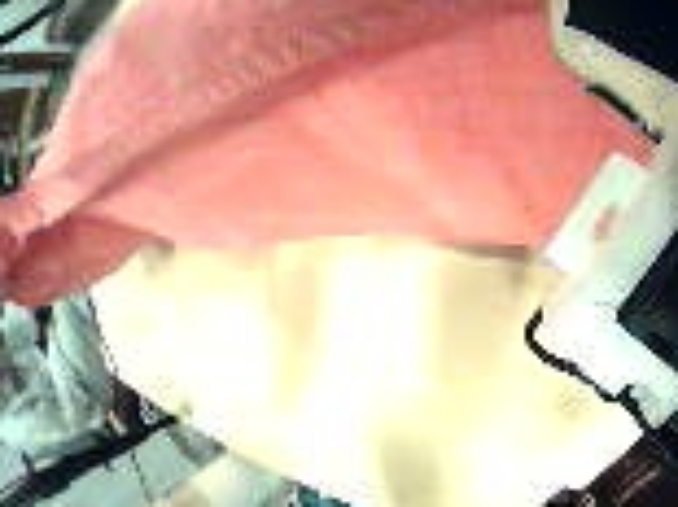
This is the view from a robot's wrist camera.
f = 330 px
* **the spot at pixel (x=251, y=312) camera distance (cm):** 34.1
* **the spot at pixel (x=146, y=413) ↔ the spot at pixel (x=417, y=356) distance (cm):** 191.9
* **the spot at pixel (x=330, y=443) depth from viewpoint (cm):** 30.2
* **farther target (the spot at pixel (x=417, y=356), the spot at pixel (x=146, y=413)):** spot at pixel (x=146, y=413)
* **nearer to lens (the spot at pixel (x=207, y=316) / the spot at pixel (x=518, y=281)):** spot at pixel (x=518, y=281)
